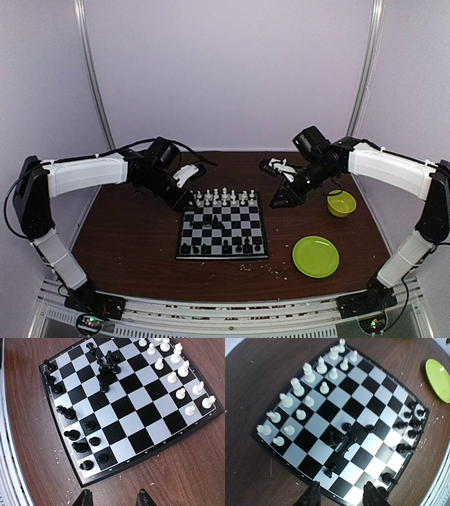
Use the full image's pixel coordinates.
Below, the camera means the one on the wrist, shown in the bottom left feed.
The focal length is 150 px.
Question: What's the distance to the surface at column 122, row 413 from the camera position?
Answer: ~0.250 meters

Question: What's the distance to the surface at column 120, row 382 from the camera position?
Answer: ~0.261 meters

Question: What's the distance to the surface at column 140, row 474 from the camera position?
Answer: ~0.243 meters

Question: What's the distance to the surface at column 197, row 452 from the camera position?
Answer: ~0.230 meters

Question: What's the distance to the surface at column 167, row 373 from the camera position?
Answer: ~0.247 meters

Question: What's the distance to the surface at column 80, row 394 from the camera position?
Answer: ~0.271 meters

